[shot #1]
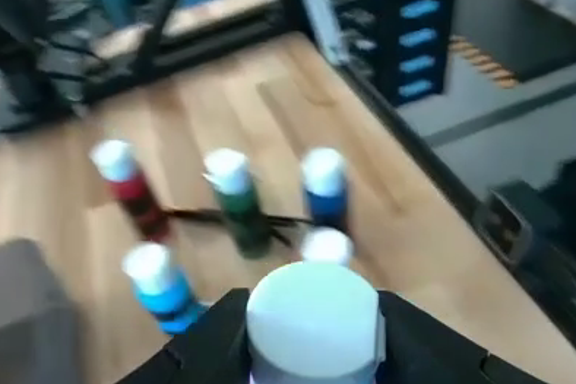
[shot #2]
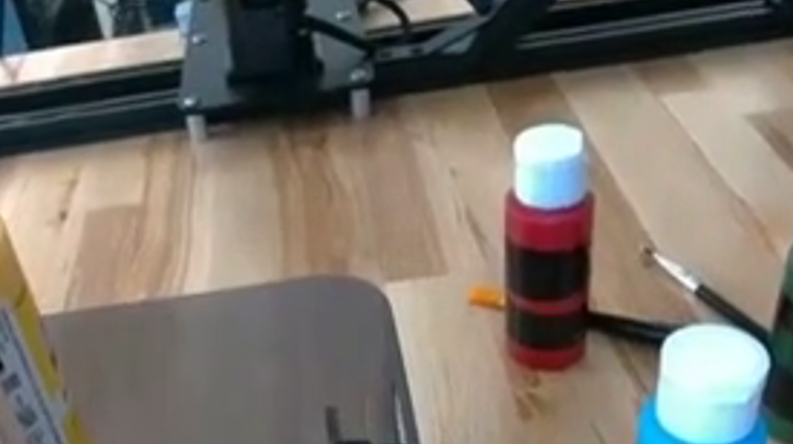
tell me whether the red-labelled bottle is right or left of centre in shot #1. left
